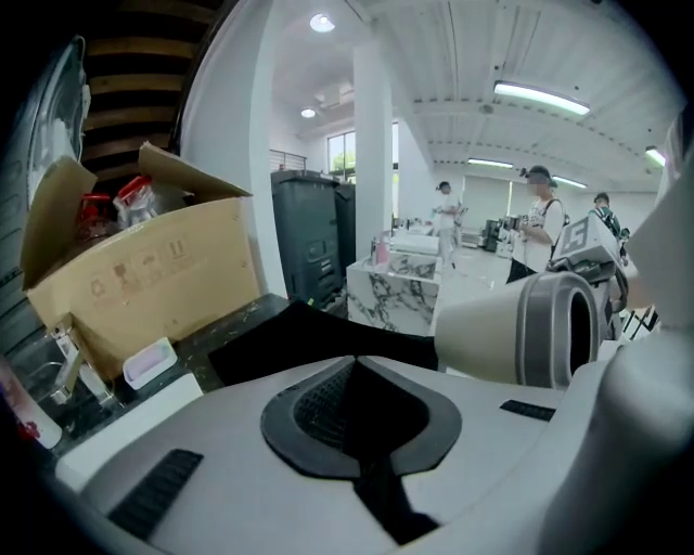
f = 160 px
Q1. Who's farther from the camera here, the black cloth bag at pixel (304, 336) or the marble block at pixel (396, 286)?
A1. the marble block

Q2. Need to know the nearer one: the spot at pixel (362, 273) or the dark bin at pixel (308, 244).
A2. the spot at pixel (362, 273)

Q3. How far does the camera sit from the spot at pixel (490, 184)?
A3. 365.6 cm

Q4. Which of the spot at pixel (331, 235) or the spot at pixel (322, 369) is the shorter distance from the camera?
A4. the spot at pixel (322, 369)

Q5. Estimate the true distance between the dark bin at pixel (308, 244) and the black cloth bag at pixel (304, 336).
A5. 72.1 cm

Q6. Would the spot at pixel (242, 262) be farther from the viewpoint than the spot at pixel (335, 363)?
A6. yes

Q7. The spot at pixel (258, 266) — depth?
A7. 67.9 cm

